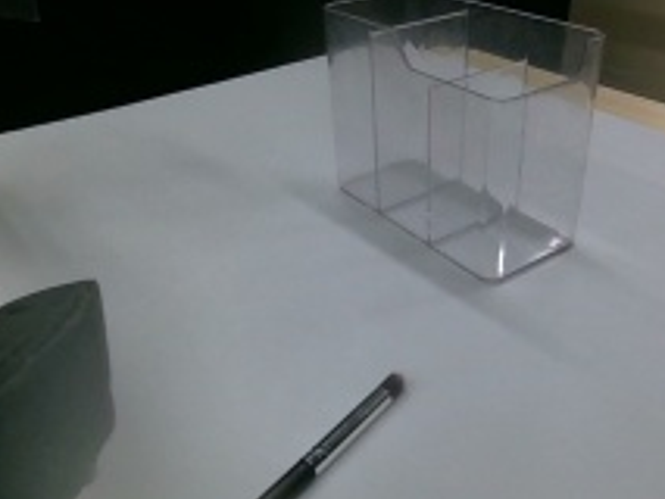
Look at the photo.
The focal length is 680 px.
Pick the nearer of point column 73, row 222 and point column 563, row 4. Point column 73, row 222
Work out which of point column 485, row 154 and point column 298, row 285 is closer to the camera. Point column 485, row 154
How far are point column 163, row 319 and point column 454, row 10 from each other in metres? Roughly 0.200 meters
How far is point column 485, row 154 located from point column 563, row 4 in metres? Roughly 1.131 meters
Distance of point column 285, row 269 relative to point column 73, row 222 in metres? Roughly 0.131 meters
